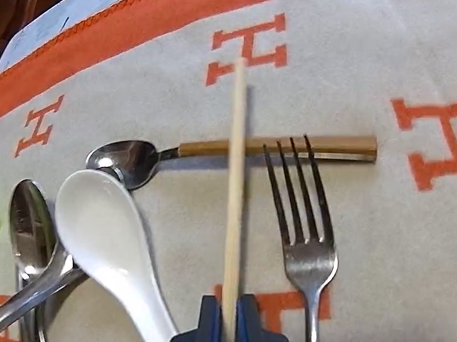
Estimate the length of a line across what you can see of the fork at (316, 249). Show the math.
True size ≈ 2.0 cm
Edge pixels: (283, 255), (335, 246)
Size in the image = sqrt((335 - 283)^2 + (255 - 246)^2) = 53 px
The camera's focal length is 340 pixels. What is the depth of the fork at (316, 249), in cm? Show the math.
Depth = focal length * true size / size in the image = 340 * 2.0 / 53 = 12.8 cm
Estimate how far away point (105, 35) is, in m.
0.240
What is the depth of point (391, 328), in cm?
10.5
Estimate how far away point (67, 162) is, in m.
0.200
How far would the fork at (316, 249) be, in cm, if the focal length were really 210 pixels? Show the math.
Depth = focal length * true size / size in the image = 210 * 2.0 / 53 = 7.9 cm
